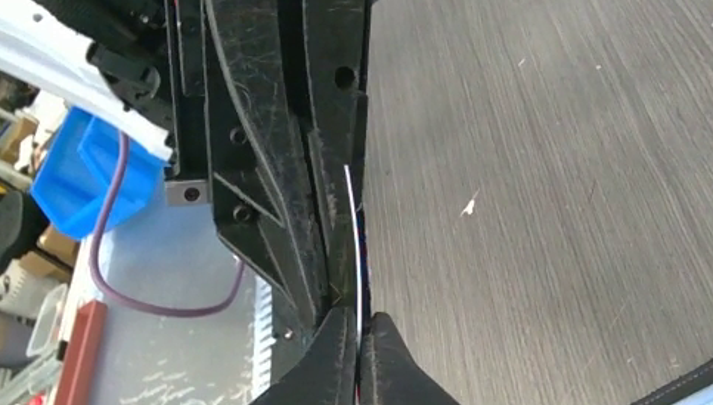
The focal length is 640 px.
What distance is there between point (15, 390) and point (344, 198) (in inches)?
34.61

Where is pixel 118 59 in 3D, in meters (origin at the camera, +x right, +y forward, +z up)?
(-0.120, 0.331, 0.072)

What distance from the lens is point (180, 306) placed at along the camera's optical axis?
69.5 cm

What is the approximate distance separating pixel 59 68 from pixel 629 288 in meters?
0.401

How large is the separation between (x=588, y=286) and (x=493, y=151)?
0.454 feet

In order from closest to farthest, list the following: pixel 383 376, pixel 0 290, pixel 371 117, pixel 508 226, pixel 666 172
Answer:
pixel 383 376, pixel 666 172, pixel 508 226, pixel 371 117, pixel 0 290

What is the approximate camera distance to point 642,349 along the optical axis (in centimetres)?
32.2

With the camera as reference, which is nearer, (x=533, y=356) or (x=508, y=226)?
(x=533, y=356)

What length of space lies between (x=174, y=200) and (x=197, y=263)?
0.486 m

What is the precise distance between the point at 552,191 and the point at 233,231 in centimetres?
24.7

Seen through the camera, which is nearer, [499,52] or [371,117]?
[499,52]

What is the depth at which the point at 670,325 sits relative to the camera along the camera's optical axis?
1.039ft

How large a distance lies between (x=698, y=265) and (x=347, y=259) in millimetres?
223

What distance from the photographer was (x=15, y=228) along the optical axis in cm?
217.2

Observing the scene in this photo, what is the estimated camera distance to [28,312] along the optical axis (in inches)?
126.77

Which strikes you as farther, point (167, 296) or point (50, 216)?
point (50, 216)

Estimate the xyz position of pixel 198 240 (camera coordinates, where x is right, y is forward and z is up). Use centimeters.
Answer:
(-18.2, 73.9, -4.4)

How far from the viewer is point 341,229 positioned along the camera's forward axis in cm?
19.1

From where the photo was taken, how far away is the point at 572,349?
34.9 cm

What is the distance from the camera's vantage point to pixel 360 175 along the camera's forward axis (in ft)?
0.785

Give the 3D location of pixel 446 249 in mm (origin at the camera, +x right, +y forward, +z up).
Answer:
(64, 455, -34)

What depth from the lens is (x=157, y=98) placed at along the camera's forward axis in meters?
0.337

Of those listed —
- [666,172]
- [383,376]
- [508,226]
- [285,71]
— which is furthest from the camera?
[508,226]
